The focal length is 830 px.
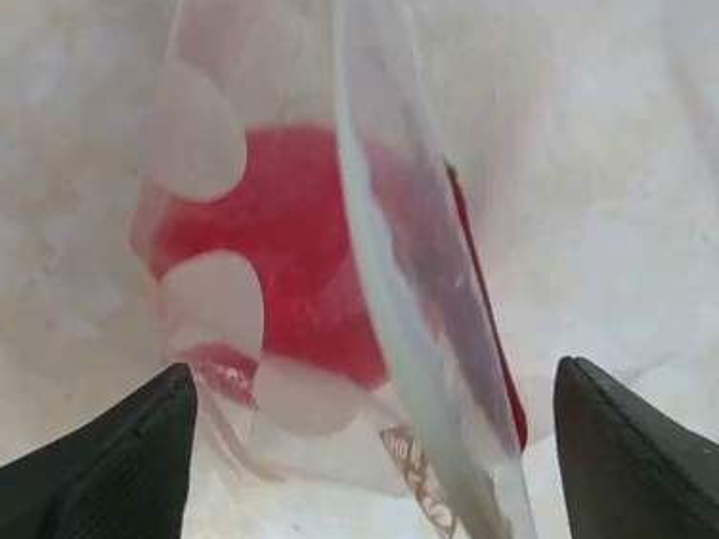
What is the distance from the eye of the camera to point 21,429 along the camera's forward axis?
0.286 metres

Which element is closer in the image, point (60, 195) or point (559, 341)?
point (60, 195)

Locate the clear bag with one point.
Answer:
(264, 43)

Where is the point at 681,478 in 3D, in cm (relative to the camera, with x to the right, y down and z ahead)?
(3.6, 2.3, 9.1)

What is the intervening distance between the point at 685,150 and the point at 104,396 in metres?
0.273

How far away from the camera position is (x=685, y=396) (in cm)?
36.3

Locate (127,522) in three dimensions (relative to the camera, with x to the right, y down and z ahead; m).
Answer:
(-0.029, 0.032, 0.105)

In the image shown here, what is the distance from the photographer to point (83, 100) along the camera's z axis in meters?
0.303

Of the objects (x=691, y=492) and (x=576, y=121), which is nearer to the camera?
(x=691, y=492)

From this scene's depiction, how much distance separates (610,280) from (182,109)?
0.634 ft

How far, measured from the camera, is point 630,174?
0.366m

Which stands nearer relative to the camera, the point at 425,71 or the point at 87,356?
the point at 87,356

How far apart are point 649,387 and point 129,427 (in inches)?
11.64

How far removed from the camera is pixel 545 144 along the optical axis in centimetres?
35.6

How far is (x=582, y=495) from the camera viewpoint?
12.7cm

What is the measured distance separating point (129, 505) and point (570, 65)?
309 mm

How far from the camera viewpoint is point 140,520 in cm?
11.0

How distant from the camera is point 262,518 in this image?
0.306 m
